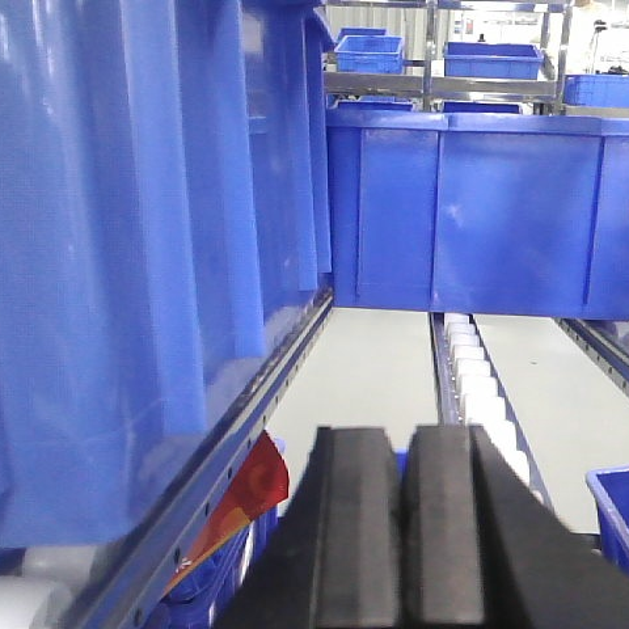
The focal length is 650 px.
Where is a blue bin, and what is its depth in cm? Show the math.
Pixel: (594, 239)
Edges: (521, 313), (529, 117)
Size in the image = sqrt((529 - 521)^2 + (313 - 117)^2) = 196 px
Physical size ≈ 17.5 cm
Depth = focal length * physical size / size in the image = 650 * 17.5 / 196 = 58.0 cm
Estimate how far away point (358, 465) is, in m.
0.10
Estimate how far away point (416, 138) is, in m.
0.53
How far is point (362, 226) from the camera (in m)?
0.56
